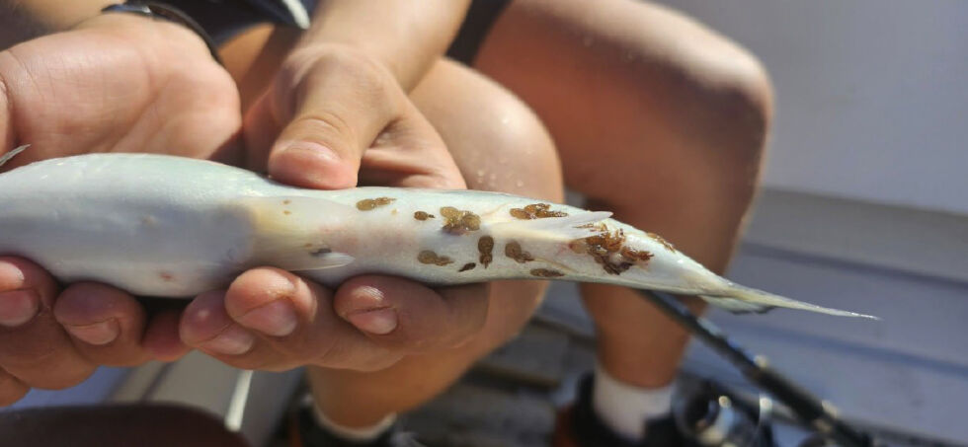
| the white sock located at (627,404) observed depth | 0.96 m |
